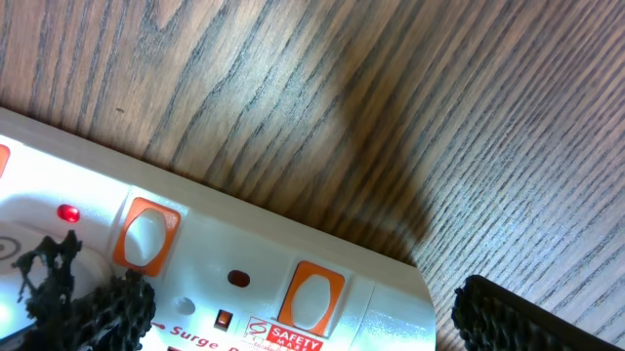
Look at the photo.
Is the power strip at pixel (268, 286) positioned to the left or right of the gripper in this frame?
Left
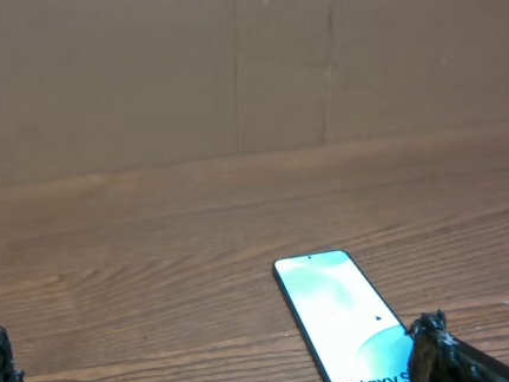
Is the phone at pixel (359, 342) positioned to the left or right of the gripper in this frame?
Right
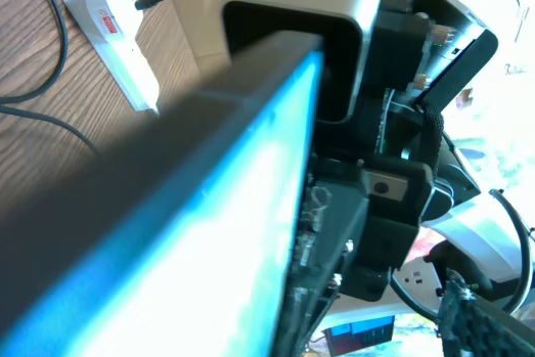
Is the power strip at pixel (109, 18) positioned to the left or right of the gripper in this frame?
Left
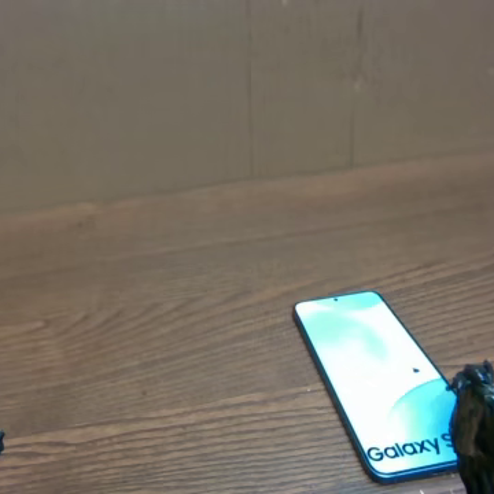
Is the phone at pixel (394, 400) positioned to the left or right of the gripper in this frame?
Right
